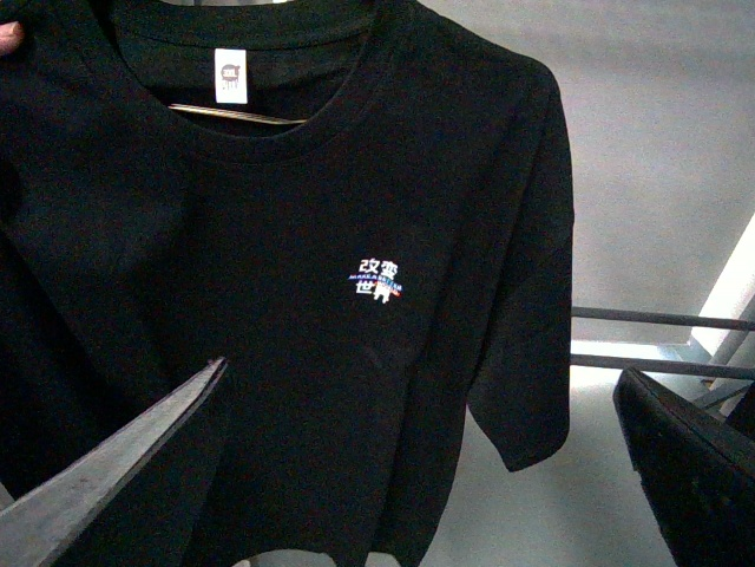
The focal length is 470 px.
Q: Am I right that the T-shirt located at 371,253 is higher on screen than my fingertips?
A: yes
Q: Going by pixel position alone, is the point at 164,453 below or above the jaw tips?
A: below
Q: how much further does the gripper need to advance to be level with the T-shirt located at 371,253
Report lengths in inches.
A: 8.5 inches
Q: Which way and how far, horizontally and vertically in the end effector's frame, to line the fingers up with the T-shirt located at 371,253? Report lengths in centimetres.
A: left: 1.4 centimetres, then down: 7.4 centimetres
